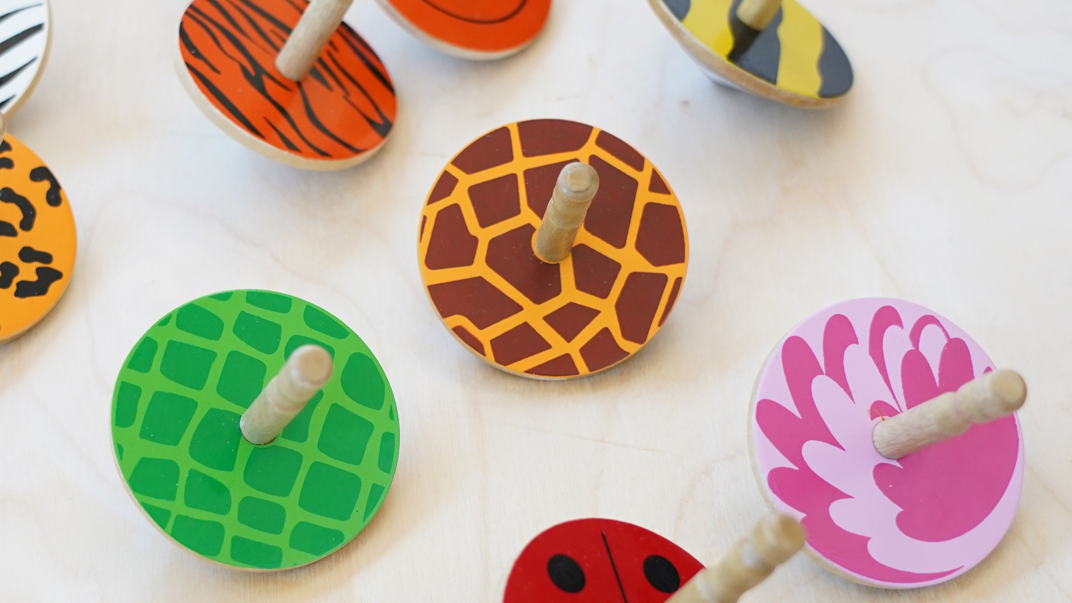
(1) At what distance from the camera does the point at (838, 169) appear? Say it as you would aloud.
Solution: seventeen inches
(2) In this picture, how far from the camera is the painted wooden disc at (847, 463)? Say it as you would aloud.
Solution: fifteen inches
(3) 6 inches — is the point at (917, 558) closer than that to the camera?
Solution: no
